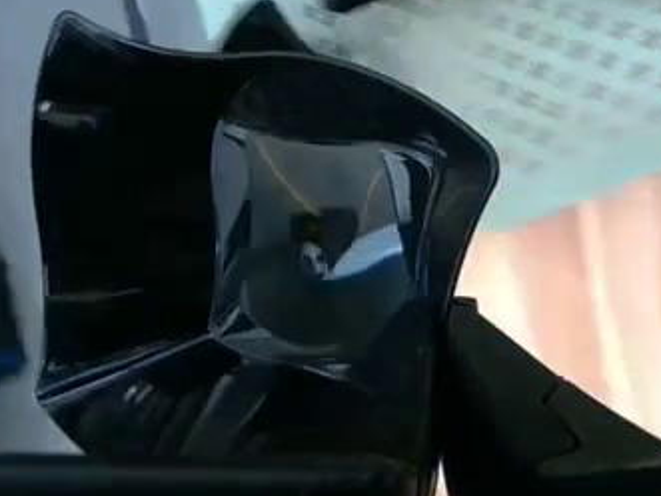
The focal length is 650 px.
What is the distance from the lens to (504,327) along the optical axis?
0.425 meters

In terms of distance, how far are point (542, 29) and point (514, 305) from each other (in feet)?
0.731

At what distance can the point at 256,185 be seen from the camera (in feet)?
0.478

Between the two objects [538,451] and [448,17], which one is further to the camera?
[448,17]

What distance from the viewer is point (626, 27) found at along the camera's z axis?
0.709 feet

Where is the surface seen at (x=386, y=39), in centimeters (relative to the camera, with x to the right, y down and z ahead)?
(2.5, -9.2, 27.8)

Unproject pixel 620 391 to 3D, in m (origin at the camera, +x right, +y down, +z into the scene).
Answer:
(0.176, 0.086, 0.384)

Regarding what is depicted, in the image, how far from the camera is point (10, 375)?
273.8 centimetres

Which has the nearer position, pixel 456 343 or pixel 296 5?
pixel 456 343

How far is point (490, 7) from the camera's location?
0.246 meters

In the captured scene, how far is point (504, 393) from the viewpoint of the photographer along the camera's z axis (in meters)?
0.073

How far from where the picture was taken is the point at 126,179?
149 millimetres

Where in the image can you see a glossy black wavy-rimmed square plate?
(258, 229)

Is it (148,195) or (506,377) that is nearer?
(506,377)

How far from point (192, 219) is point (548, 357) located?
1.042 feet

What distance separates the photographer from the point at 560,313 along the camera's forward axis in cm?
40.0

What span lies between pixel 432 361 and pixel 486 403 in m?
0.010

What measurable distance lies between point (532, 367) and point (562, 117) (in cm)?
18.2
